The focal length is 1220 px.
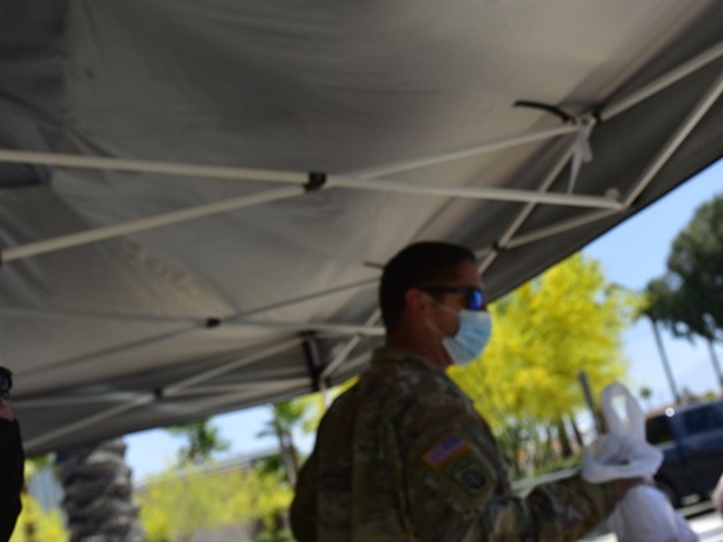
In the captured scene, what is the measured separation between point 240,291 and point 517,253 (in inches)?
44.8

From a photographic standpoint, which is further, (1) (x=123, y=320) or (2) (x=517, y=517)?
(1) (x=123, y=320)

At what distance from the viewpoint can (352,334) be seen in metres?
5.75

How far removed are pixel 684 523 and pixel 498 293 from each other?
7.37ft

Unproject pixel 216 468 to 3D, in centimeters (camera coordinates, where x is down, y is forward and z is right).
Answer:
(610, 3835, -449)

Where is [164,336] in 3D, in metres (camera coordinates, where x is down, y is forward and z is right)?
(0.27, 5.13, -0.82)

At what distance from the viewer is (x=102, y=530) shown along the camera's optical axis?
1142 centimetres

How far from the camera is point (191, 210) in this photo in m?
3.52

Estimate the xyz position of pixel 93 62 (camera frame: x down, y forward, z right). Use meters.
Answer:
(-0.53, 3.10, -0.68)

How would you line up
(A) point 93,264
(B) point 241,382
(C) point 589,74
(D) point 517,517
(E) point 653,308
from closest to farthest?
(D) point 517,517
(C) point 589,74
(A) point 93,264
(B) point 241,382
(E) point 653,308

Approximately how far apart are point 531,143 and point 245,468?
34.5m

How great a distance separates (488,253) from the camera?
4832mm

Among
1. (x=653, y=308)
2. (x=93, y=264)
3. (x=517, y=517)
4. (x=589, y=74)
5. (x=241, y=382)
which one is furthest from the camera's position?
(x=653, y=308)

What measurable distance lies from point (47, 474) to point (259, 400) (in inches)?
1453

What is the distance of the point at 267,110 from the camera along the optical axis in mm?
3388

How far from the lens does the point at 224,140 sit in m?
3.52

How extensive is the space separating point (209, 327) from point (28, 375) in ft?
3.34

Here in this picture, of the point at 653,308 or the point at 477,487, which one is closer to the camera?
the point at 477,487

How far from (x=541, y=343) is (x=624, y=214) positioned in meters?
19.3

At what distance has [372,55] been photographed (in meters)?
3.15

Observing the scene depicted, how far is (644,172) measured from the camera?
414cm

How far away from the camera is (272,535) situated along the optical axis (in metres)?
33.9
